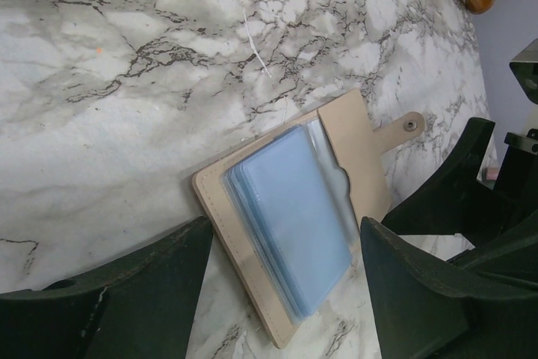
Distance from the claw tips to the tan leather located at (x=358, y=146) is estimated at 12 centimetres.
